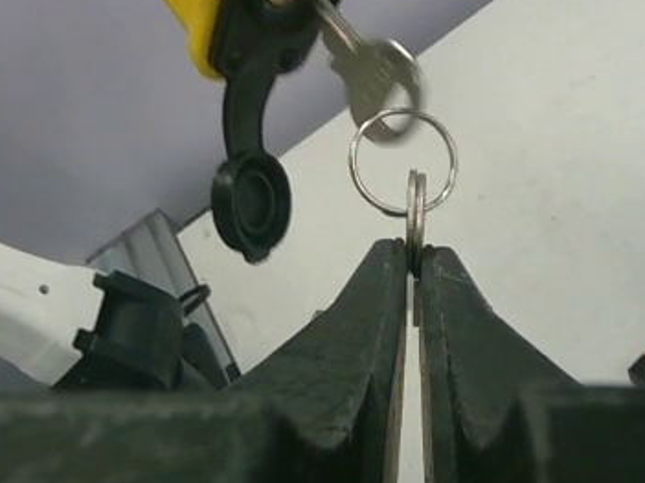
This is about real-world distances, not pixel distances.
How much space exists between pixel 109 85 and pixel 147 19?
0.073 metres

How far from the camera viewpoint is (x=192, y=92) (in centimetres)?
81.0

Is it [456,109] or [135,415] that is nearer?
[135,415]

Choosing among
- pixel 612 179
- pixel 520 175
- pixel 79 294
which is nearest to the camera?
pixel 79 294

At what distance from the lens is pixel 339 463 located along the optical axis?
4.5 centimetres

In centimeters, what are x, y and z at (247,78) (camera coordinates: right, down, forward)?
(-1.5, -3.4, 16.5)

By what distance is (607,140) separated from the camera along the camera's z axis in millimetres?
628

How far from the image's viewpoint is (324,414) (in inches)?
2.96

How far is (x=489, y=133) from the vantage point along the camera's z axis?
0.705m

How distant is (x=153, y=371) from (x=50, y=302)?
0.080 meters

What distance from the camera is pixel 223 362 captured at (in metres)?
0.686

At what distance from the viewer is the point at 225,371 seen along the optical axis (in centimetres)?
67.0

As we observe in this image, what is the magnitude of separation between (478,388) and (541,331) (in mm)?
498

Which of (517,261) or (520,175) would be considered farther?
(520,175)

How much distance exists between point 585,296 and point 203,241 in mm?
403

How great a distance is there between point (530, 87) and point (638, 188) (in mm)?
174

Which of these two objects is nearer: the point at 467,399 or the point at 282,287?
the point at 467,399

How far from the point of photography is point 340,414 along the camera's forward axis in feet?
0.241

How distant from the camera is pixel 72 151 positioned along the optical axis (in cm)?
79.9

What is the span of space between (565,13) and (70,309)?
1.728 feet

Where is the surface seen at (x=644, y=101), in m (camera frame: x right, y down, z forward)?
(0.270, -0.116, 0.634)

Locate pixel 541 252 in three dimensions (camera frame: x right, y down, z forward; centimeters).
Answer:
(16.7, 0.9, 59.6)

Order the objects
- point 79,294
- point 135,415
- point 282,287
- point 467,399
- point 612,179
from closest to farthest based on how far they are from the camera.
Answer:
point 135,415
point 467,399
point 79,294
point 612,179
point 282,287
